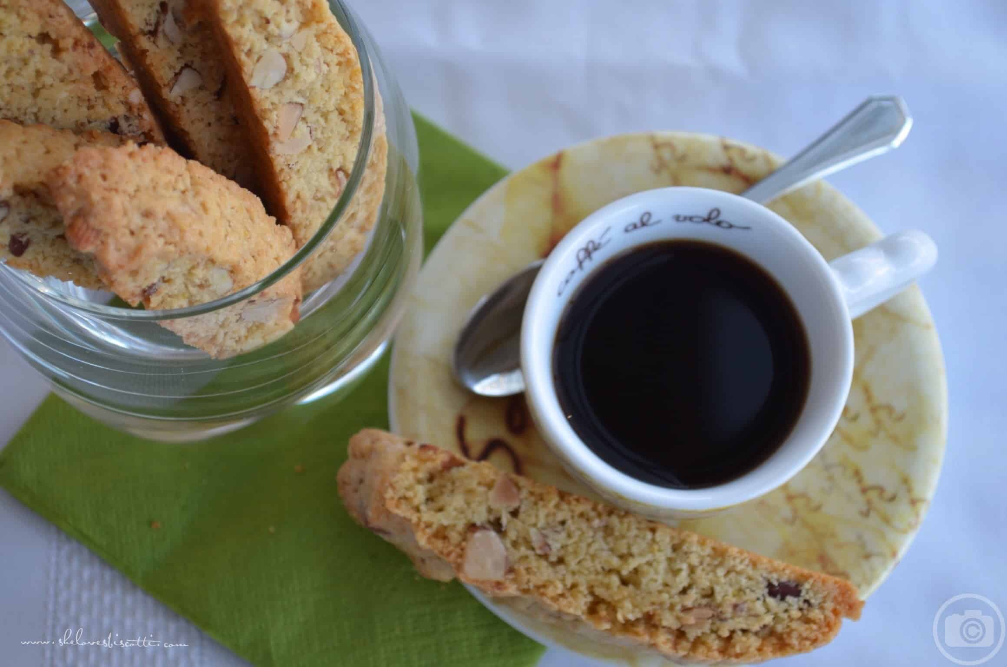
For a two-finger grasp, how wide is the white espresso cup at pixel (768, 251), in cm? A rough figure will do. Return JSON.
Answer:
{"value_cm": 6}
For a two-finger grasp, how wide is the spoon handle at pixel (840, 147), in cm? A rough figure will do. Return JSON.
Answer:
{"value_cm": 1}
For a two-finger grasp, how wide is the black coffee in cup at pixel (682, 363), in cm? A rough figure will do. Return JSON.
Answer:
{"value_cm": 5}
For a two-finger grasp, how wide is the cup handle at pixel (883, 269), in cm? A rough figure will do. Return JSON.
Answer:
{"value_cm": 1}
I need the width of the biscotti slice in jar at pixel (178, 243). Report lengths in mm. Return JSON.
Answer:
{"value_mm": 24}
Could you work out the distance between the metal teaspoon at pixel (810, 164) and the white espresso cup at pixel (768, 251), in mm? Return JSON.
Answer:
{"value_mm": 33}
